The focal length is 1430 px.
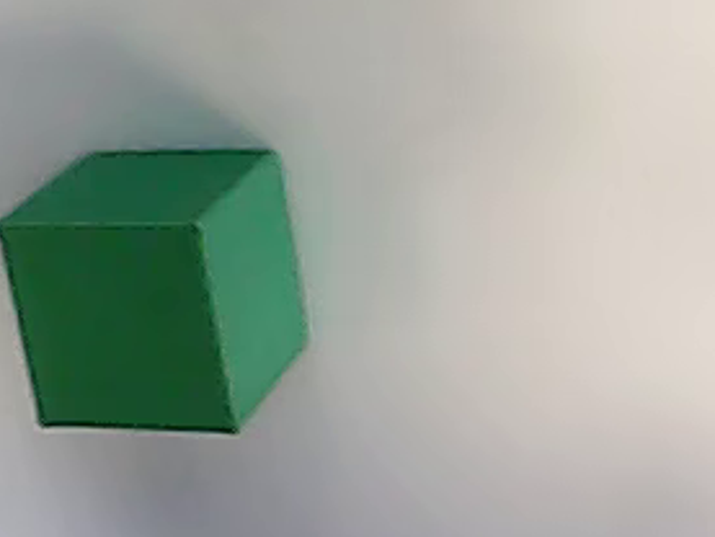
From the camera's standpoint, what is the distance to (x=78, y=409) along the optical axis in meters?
0.131

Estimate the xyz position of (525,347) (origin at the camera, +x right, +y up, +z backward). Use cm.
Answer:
(1.7, -0.8, -14.3)

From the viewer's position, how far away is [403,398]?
0.149 meters

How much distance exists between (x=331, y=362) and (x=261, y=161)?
2.6 centimetres

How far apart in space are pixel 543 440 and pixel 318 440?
0.082 feet

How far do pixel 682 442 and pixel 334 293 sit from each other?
0.039 metres

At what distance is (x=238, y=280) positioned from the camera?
12.9cm

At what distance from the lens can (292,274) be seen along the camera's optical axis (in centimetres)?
14.2

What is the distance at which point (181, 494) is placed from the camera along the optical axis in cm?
16.2

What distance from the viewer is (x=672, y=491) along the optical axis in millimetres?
144

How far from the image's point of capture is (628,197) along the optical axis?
13.4cm

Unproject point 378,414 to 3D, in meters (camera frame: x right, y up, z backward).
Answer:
(0.002, -0.015, -0.151)

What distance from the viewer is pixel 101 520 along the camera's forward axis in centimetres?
16.7

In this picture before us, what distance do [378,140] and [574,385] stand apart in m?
0.032

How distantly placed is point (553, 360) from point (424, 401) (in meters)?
0.015

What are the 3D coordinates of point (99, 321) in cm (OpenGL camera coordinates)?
(-2.4, -0.5, -12.7)

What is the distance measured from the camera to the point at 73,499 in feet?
0.548
